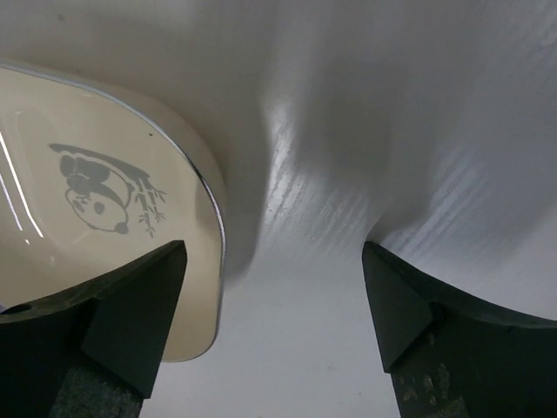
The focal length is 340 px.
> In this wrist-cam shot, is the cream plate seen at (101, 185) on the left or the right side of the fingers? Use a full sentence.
Aligning the TCP with the cream plate requires a shift to the left.
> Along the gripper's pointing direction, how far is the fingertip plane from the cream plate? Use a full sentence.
Ignoring sideways offset, the cream plate is ahead of the fingertips along the approach axis by 27 mm.
